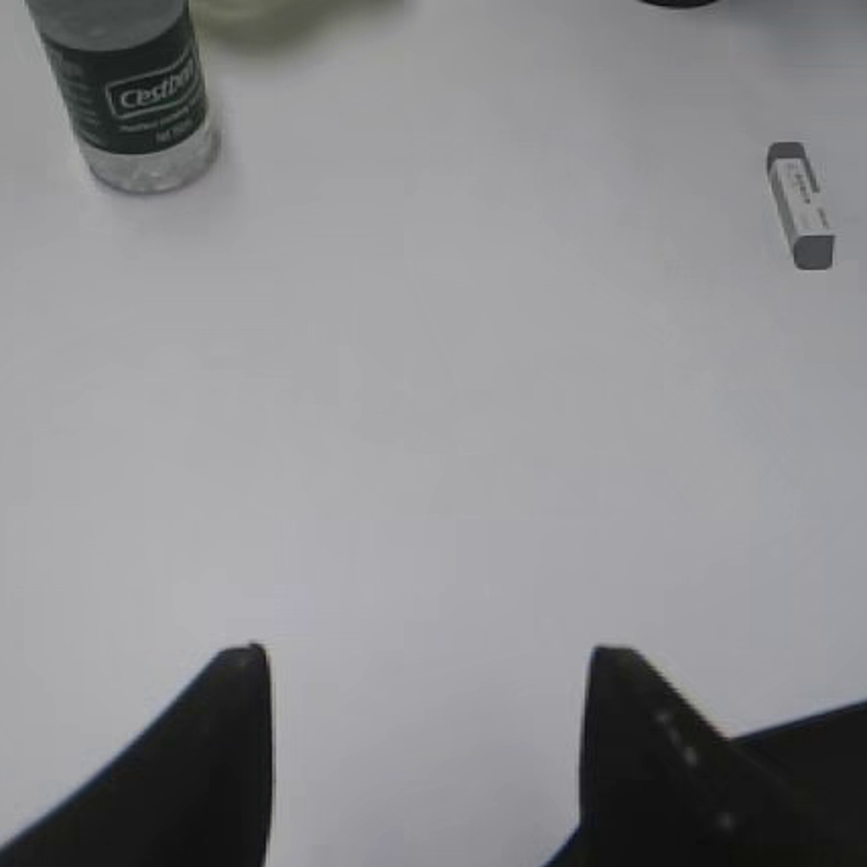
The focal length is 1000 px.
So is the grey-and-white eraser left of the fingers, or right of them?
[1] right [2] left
1
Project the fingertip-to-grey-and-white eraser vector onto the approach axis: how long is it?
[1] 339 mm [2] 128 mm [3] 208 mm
1
